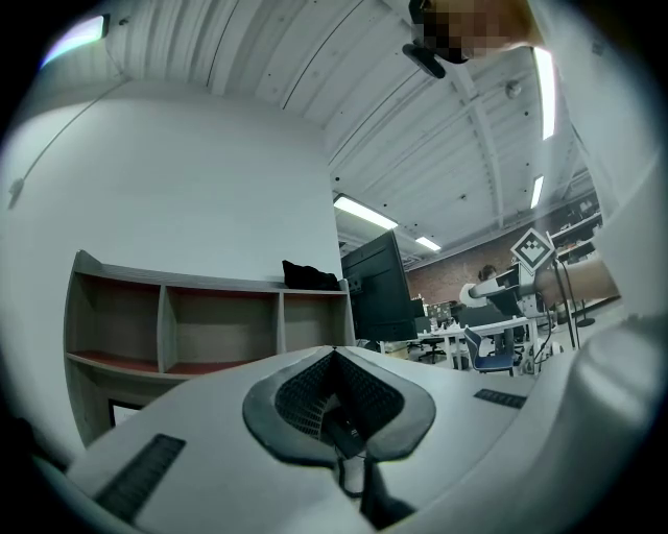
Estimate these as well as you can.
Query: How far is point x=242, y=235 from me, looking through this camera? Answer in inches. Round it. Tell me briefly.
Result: Along the camera's viewing axis, point x=242, y=235 is 22 in out.
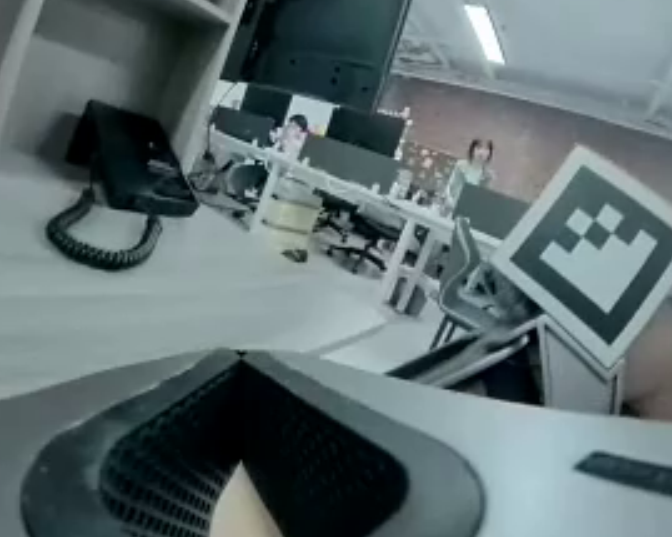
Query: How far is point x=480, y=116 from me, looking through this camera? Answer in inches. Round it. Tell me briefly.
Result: Along the camera's viewing axis, point x=480, y=116 is 185 in out.
